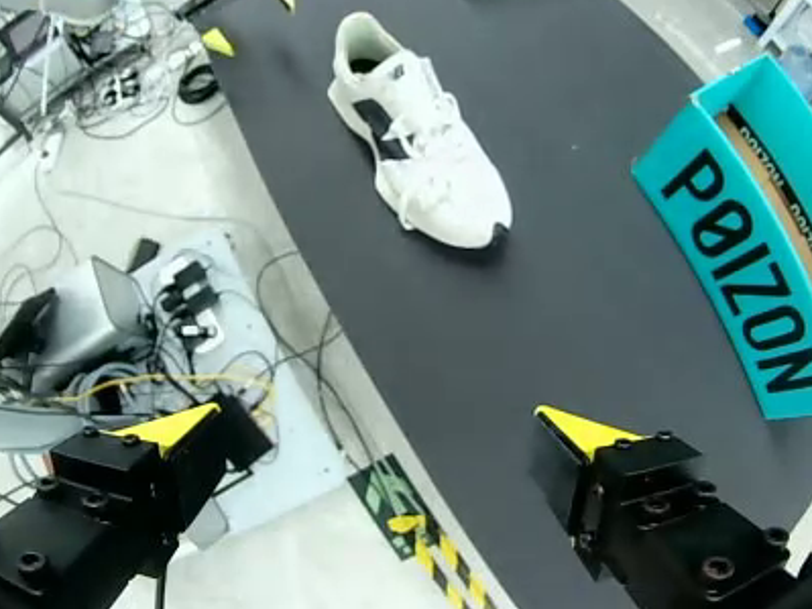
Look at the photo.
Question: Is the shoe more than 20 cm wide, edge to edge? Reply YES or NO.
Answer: NO

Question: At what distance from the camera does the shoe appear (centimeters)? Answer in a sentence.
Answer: The depth of the shoe is 40.8 cm.

